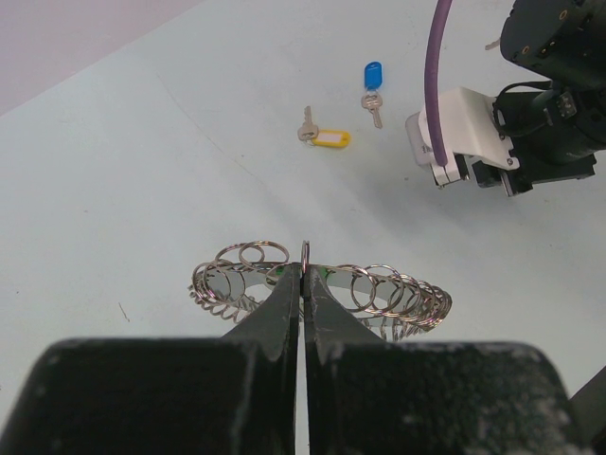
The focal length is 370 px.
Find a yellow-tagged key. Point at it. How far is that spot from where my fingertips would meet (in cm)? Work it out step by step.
Where the fingertips would meet: at (301, 274), depth: about 14.9 cm
Yellow-tagged key: at (337, 139), depth: about 43.8 cm
Forward = object depth - fingertip depth = 43.8 - 14.9 = 28.9 cm
Right of the fingertips: about 3.9 cm
Down from the fingertips: about -12.5 cm
Straight-line distance = sqrt(forward^2 + right^2 + down^2) = sqrt(28.9^2 + 3.9^2 + (-12.5)^2) = 31.7 cm
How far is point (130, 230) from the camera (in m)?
0.430
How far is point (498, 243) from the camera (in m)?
0.374
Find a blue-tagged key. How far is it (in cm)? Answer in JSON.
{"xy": [373, 71], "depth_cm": 47.5}
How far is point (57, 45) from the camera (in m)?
0.506
